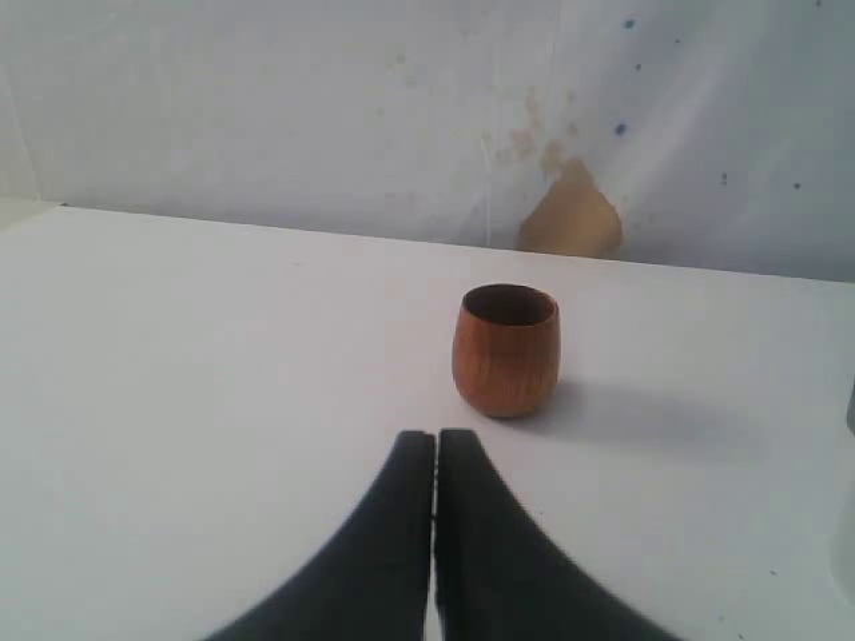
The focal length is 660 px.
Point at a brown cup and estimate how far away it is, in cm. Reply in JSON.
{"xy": [505, 354], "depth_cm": 42.5}
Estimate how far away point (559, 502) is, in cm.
39.1
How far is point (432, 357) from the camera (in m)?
0.535
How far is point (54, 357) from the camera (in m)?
0.512
